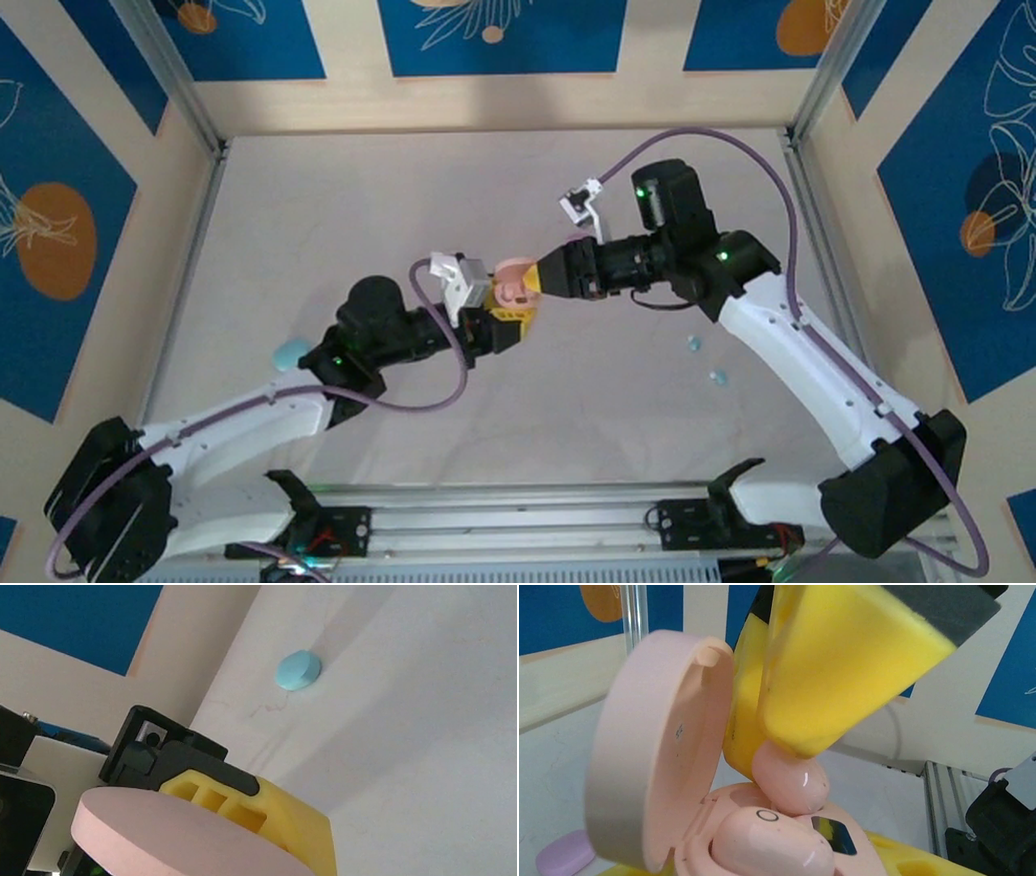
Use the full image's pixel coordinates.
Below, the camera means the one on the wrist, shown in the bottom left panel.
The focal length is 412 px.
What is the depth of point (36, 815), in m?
0.131
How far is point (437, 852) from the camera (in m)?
0.339
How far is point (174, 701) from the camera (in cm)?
76.2
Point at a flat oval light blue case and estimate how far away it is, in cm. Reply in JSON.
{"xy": [298, 669], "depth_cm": 49.6}
